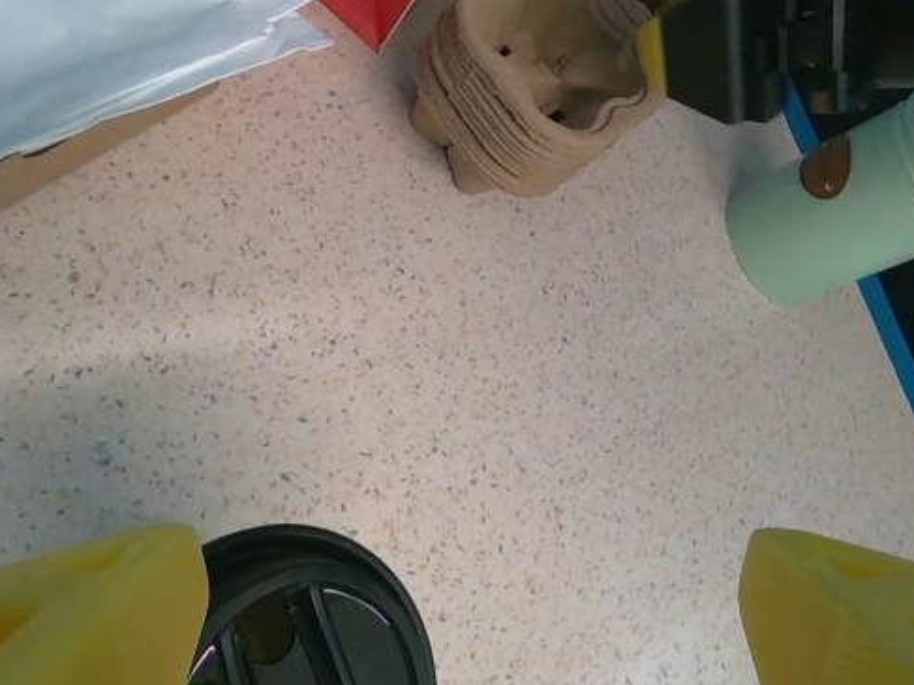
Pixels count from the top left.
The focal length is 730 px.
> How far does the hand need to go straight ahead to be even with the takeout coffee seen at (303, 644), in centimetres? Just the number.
5.1
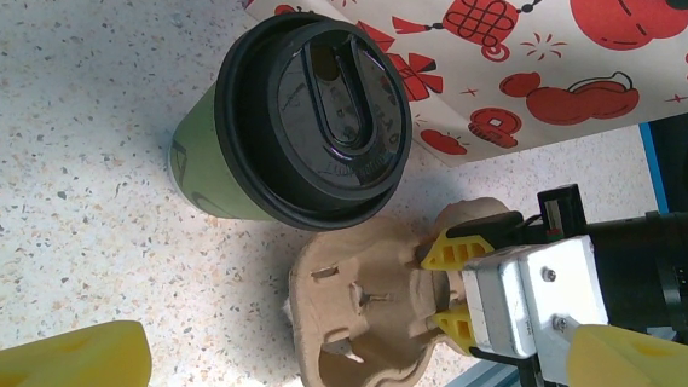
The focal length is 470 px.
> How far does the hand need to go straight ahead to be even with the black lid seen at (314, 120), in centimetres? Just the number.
9.4
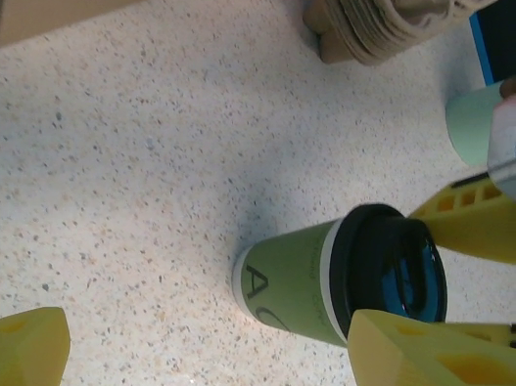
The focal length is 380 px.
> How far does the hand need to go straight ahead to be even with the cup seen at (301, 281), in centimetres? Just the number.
10.1
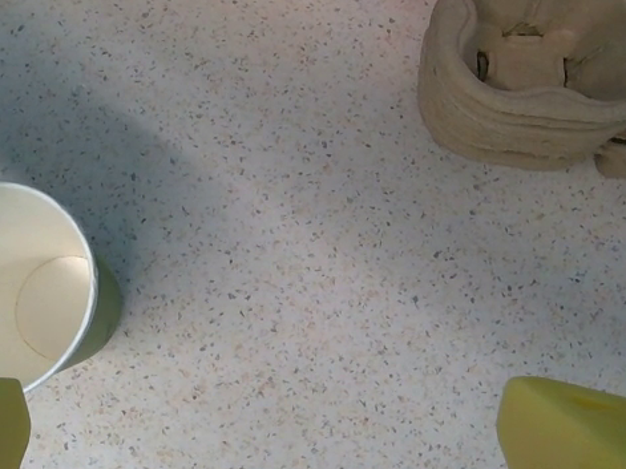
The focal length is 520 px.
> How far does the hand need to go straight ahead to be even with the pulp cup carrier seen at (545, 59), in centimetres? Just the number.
23.4
